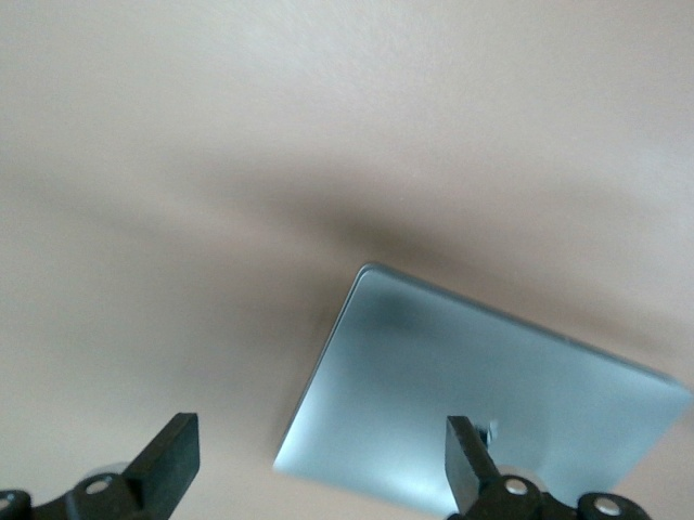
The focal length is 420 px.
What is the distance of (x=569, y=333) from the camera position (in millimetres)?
334

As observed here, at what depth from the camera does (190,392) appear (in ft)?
1.116

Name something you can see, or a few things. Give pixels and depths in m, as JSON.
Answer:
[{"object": "lid", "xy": [477, 402], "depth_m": 0.349}]

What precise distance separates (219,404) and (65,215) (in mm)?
183

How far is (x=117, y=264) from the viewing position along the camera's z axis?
299mm

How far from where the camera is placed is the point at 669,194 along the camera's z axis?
0.296m

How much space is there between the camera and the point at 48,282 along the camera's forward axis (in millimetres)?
301

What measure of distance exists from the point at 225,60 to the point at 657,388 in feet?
1.372

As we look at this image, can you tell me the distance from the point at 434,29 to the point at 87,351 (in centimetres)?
33.7

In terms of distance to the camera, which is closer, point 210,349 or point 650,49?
point 650,49

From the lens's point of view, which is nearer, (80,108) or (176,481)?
(176,481)

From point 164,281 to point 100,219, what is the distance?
5.9cm

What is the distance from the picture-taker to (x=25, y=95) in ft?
0.843

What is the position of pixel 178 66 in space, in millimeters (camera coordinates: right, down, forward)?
(-105, -121, 255)

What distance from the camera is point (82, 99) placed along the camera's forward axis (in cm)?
25.9

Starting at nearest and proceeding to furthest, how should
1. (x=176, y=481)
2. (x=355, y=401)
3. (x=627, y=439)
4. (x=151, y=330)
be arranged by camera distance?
(x=176, y=481) → (x=151, y=330) → (x=355, y=401) → (x=627, y=439)

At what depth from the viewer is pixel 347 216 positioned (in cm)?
29.4

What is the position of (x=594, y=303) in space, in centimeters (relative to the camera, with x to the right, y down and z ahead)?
(19.1, 3.1, 32.6)
